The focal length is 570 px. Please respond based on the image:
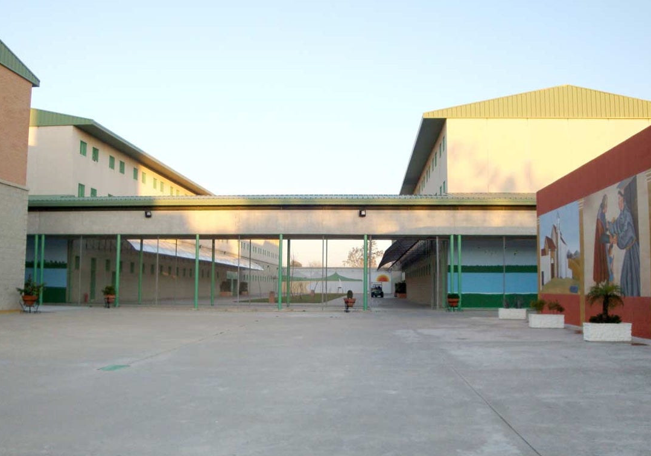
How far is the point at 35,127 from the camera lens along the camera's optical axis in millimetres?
38601

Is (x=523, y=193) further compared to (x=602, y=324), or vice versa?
(x=523, y=193)

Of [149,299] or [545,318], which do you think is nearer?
[545,318]

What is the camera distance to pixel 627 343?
13479 mm

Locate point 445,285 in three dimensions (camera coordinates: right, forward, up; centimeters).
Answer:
(631, 2994, -304)

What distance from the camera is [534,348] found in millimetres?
12531

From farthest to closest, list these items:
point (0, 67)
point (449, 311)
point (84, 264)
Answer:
point (84, 264)
point (449, 311)
point (0, 67)

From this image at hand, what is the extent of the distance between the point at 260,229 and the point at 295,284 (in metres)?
13.2

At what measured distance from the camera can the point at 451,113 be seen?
36.1 metres

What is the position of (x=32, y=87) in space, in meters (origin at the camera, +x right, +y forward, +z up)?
(-13.16, 25.83, 6.31)

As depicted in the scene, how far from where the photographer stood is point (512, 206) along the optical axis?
28127mm

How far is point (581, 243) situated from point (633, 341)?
4.80 metres

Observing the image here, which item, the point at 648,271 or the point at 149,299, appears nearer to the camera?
the point at 648,271

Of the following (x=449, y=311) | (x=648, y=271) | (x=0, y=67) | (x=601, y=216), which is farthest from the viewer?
(x=449, y=311)

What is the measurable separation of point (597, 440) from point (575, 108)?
35.4 m

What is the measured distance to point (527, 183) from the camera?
1388 inches

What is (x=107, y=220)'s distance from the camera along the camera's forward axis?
99.6 feet

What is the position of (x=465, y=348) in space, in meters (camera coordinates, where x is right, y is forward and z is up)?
(3.08, 12.53, -2.66)

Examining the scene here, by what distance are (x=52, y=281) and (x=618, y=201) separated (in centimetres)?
2984

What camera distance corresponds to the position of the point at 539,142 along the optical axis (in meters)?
35.9

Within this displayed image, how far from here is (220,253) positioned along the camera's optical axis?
45.8 m

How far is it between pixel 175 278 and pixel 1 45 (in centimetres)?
2057

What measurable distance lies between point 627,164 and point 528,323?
7.44 metres
